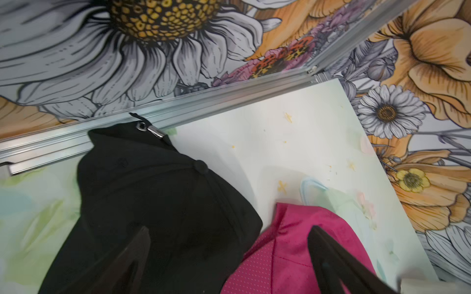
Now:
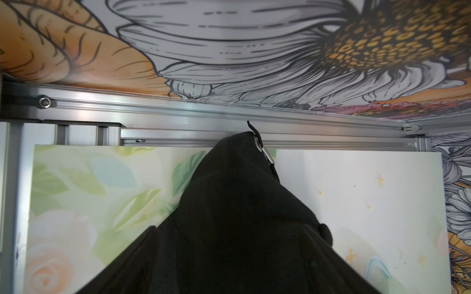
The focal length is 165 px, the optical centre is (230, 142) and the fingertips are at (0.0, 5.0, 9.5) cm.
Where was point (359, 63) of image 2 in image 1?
[173, 33]
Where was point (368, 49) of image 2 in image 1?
[158, 20]
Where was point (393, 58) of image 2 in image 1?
[191, 20]
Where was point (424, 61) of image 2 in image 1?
[216, 14]
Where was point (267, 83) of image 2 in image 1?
[131, 77]
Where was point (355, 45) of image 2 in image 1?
[144, 21]
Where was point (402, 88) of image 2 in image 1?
[244, 39]
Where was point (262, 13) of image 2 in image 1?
[32, 22]
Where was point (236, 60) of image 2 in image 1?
[70, 66]
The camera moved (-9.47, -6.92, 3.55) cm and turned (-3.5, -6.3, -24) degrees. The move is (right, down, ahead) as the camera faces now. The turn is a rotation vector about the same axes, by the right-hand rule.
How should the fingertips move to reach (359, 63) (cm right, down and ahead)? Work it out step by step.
Match in image 1: (173, 33)
Lens distortion: small
Without the rotation = (173, 33) rotated by (3.5, 6.3, 24) degrees = (242, 9)
Disparity in x = 242 - 359 = -117 px
Pixels from centre = 242 - 230 = 12 px
Depth = (focal length * move right - pixels from centre * move ahead) / disparity = (165 * (-9.47) - 12 * 3.55) / (-117) = (-1562.55 - 42.6) / (-117) = -1605.15 / (-117) = 13.7 cm
Right of the camera ≈ 10.8 cm
Down from the camera ≈ -6.1 cm
From the fingertips = (right, down, depth) - fingertips = (10.8, -6.1, 13.7) - (0.0, 5.0, 9.5) = (10.8, -11.1, 4.2) cm
Would closing now pinch that exact spot? no
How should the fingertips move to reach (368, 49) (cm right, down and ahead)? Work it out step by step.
Match in image 1: (158, 20)
Lens distortion: small
Without the rotation = (158, 20) rotated by (3.5, 6.3, 24) degrees = (233, -9)
Disparity in x = 233 - 368 = -135 px
Pixels from centre = 233 - 230 = 3 px
Depth = (focal length * move right - pixels from centre * move ahead) / disparity = (165 * (-9.47) - 3 * 3.55) / (-135) = (-1562.55 - 10.65) / (-135) = -1573.2 / (-135) = 11.7 cm
Right of the camera ≈ 9.8 cm
Down from the camera ≈ -6.2 cm
From the fingertips = (right, down, depth) - fingertips = (9.8, -6.2, 11.7) - (0.0, 5.0, 9.5) = (9.8, -11.2, 2.2) cm
Would closing now pinch that exact spot? no
